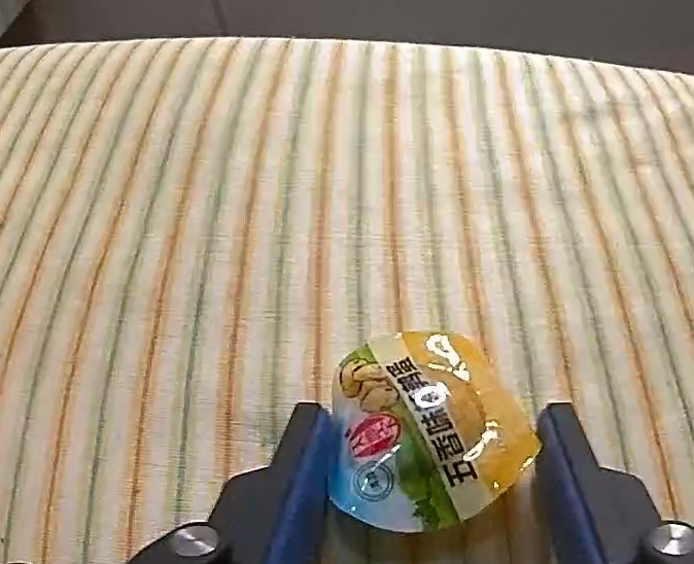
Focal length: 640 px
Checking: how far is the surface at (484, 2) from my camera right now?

About 53.8 cm

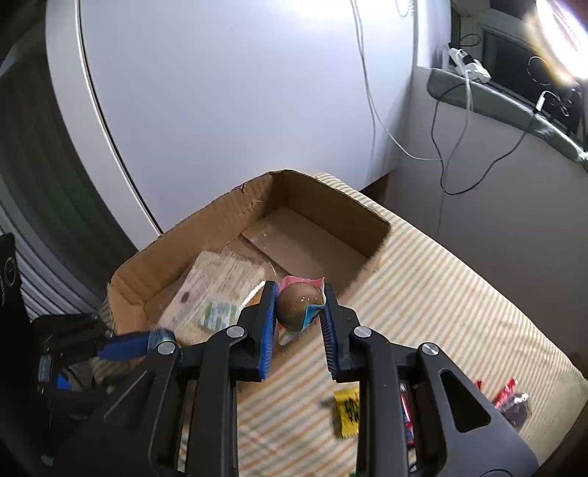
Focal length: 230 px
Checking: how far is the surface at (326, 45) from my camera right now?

About 25.6 cm

